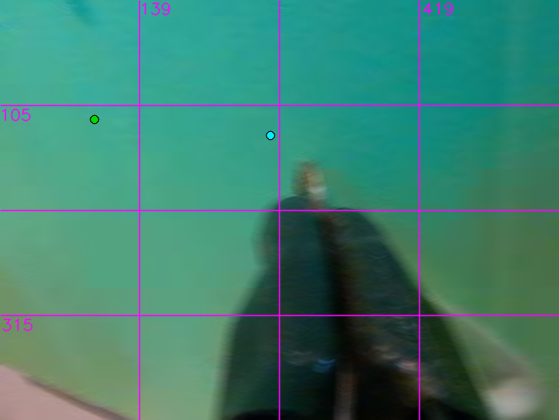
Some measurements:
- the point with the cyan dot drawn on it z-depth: 12.5cm
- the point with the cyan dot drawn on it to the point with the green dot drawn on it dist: 8.7cm
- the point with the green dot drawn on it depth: 17.1cm
